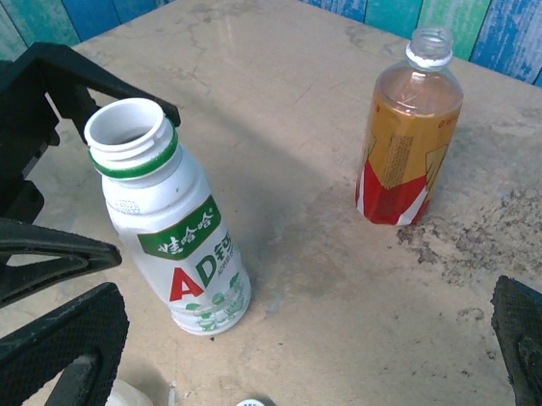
**Test: the white bottle at <164, 213> width greater than 2 centimetres? Reply YES or NO.**
YES

